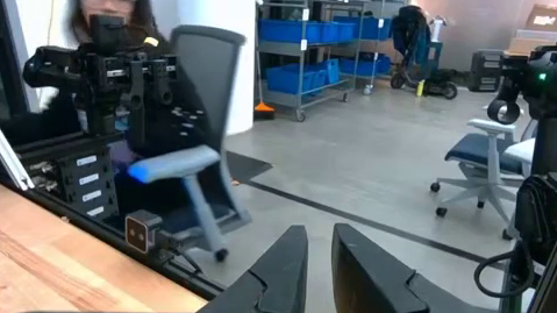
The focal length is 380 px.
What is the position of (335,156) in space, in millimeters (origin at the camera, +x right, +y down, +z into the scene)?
(487, 3, 3214)

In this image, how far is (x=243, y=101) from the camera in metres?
3.682

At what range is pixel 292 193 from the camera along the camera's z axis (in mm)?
2525

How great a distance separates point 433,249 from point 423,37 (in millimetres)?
3170

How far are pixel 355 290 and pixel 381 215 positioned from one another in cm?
232.2

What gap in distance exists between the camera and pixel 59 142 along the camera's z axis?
0.844m

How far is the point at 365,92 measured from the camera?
17.086ft

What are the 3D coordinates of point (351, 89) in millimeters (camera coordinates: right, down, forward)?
(992, -907, 5128)

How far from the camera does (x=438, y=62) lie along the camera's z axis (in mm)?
4483

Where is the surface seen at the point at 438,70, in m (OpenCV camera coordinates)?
(1.974, -1.055, 4.631)

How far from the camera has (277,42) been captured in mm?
4001

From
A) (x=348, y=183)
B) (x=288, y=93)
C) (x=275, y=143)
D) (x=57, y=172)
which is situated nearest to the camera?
(x=57, y=172)

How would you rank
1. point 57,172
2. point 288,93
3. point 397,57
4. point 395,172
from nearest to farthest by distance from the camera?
1. point 57,172
2. point 395,172
3. point 288,93
4. point 397,57

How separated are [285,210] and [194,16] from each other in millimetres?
1941

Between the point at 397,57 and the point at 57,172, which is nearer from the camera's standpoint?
the point at 57,172

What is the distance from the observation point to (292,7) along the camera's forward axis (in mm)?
3826

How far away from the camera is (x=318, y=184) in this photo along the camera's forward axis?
8.784 feet

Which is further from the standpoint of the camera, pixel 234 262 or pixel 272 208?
pixel 272 208

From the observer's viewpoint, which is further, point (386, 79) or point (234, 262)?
point (386, 79)

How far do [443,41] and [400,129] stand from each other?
50.36 inches

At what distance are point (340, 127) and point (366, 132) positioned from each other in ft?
0.938

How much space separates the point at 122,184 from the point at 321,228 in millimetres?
1404

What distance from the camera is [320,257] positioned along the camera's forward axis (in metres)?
1.902
